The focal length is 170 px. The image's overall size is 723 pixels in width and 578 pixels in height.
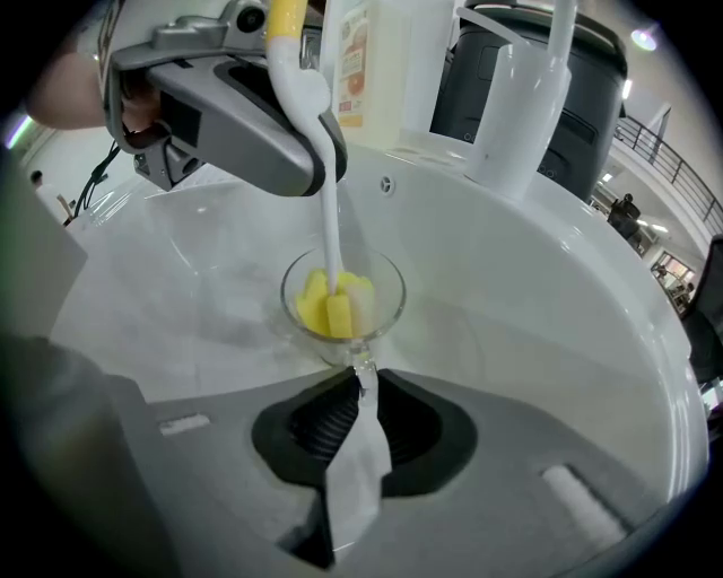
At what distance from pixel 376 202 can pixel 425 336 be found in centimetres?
16.3

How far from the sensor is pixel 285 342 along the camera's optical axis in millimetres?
172

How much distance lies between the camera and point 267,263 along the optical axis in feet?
0.765

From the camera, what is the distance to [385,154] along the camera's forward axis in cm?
16.3

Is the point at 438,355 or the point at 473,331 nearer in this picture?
the point at 473,331

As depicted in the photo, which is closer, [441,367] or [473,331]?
[473,331]

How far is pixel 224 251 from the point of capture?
0.205 m

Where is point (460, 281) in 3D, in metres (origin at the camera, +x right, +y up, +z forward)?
(0.079, 0.002, 0.129)

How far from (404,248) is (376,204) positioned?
0.222ft

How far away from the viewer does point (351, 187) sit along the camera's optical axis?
9.05 inches

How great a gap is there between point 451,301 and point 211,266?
311 mm

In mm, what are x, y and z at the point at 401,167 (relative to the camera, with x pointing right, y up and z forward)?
(38, 117, 150)

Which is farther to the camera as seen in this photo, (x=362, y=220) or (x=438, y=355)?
(x=362, y=220)

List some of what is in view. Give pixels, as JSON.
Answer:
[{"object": "clear cup", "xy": [341, 296]}]

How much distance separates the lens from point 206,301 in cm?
18.5

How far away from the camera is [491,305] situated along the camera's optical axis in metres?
0.108

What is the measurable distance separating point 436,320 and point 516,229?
0.103m

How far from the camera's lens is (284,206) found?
224 mm
